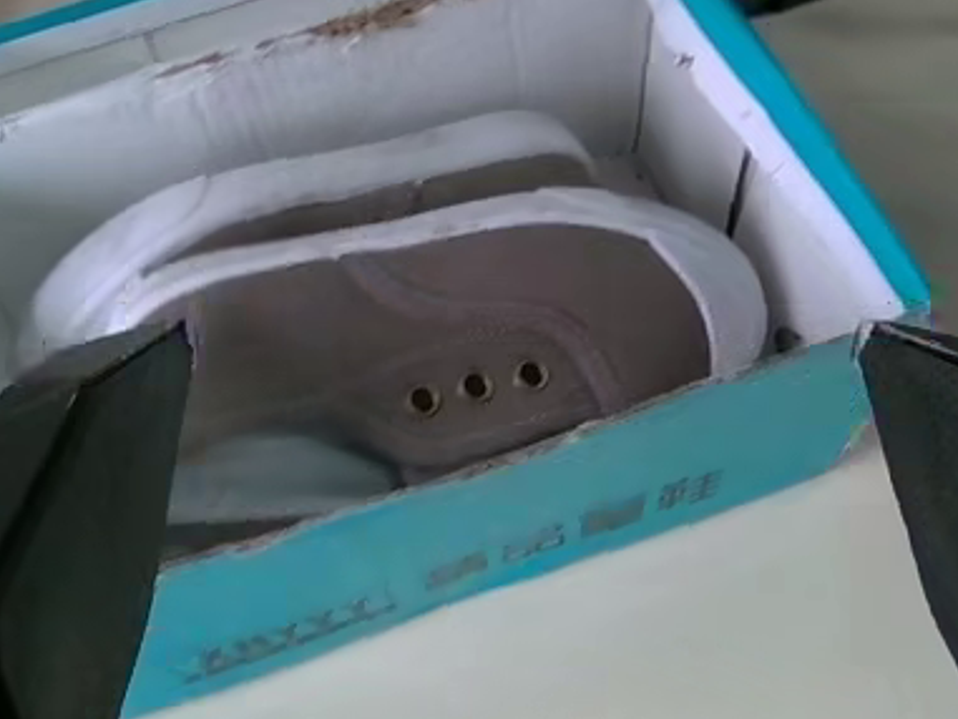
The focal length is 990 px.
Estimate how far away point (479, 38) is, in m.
0.255
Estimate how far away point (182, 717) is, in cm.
22.7
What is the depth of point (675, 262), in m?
0.221
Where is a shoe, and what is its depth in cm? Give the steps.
Location: (506, 152)
Opposite edges: (32, 297), (564, 126)
Span in pixels = √((564 − 32)² + (297 − 126)²) = 559 px
Physical span ≈ 13.8 cm
Distance from the camera = focal length × physical span / span in pixels = 990 × 13.8 / 559 = 24.4 cm
